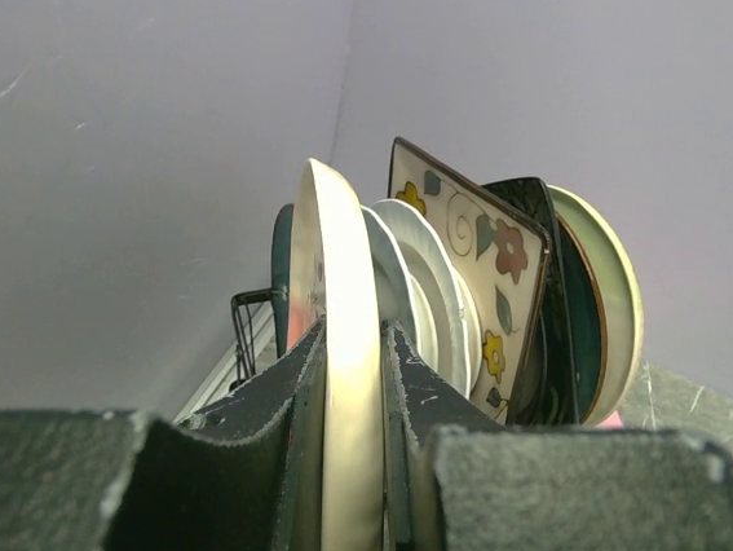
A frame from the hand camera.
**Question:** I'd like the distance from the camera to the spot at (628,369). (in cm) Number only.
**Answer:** 34.2

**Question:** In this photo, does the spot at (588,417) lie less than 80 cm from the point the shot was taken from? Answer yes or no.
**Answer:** Yes

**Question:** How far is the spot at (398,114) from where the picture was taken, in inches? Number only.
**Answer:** 27.9

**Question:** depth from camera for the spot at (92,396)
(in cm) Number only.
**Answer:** 46.0

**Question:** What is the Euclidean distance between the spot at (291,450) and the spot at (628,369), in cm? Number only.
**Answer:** 33.3

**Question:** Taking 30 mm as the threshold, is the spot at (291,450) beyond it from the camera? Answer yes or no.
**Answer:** Yes

